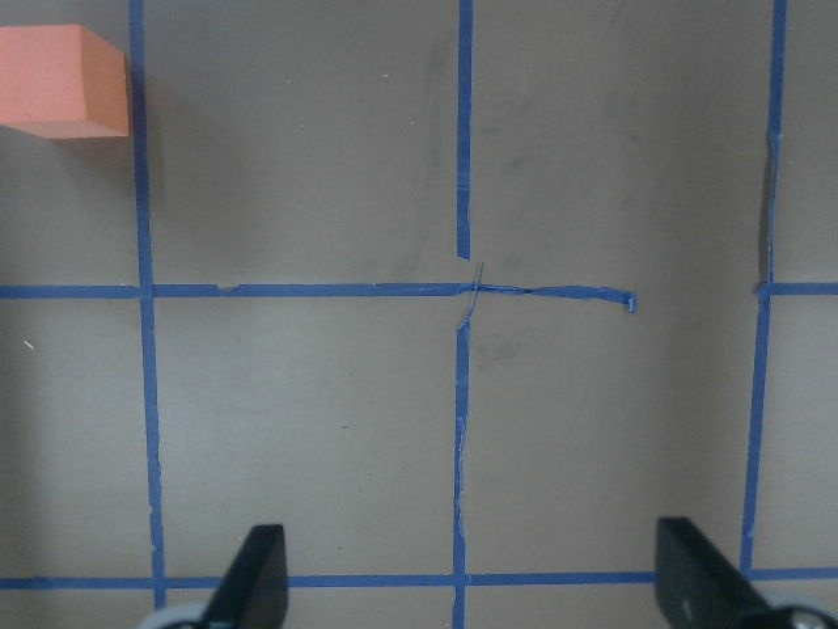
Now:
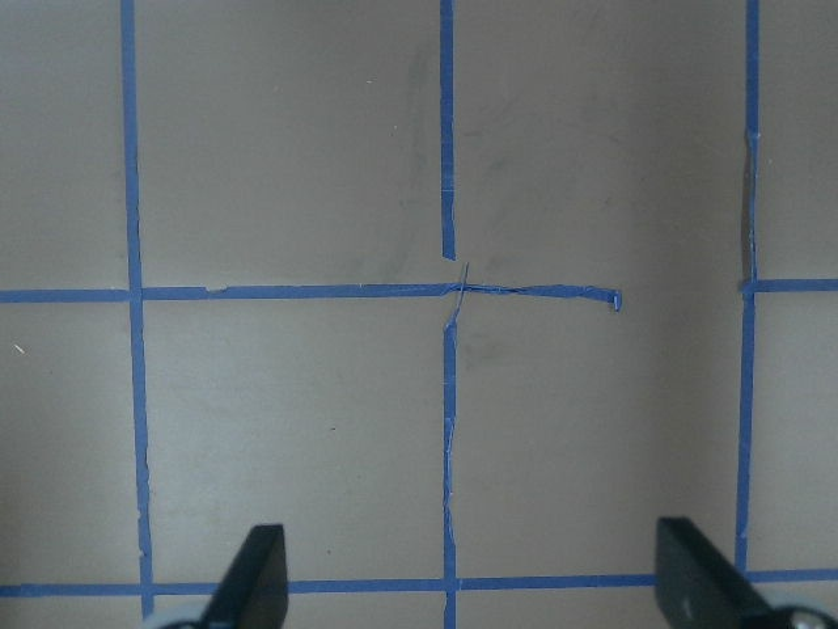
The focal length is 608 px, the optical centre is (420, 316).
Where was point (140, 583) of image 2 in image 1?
[153, 577]
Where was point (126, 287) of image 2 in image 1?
[136, 284]
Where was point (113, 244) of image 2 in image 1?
[122, 240]
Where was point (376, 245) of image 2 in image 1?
[390, 244]
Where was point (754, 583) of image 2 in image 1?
[756, 582]
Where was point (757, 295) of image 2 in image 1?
[772, 298]
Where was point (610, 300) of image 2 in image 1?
[625, 302]
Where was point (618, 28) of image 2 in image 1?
[641, 23]
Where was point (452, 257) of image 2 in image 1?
[466, 257]
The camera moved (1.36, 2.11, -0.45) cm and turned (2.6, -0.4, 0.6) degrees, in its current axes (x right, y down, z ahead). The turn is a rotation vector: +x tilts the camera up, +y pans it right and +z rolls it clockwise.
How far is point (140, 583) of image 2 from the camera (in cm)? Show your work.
Match in image 1: (153, 577)
Lens distortion: small
With the camera's turn undone = (153, 577) rotated by (-2.6, 0.4, -0.6) degrees = (155, 612)
Shift in y = 612 - 583 = 29 px
Pixels from centre = 612 - 316 = 296 px
Depth = (focal length × move down - pixels from centre × move ahead) / shift = (608 × 2.11 - 296 × (-0.45)) / 29 = (1282.88 - (-133.2)) / 29 = 1416.08 / 29 = 48.8 cm
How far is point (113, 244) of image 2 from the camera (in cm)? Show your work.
Match in image 1: (122, 240)
Lens distortion: small
With the camera's turn undone = (122, 240) rotated by (-2.6, 0.4, -0.6) degrees = (128, 271)
Shift in y = 271 - 244 = 27 px
Pixels from centre = 271 - 316 = -45 px
Depth = (focal length × move down - pixels from centre × move ahead) / shift = (608 × 2.11 - (-45) × (-0.45)) / 27 = (1282.88 - 20.25) / 27 = 1262.63 / 27 = 46.8 cm
